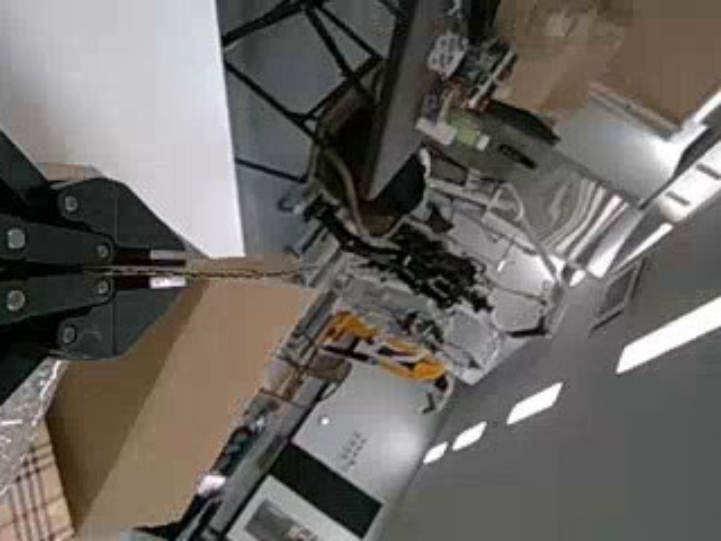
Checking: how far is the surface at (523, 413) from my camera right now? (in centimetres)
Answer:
569.6 cm
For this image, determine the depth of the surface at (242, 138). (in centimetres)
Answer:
234.9 cm
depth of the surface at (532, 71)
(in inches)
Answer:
53.0 in
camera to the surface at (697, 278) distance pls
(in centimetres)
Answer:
381.7 cm
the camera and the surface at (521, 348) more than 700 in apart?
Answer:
no
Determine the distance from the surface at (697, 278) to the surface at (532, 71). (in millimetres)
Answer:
3399 mm
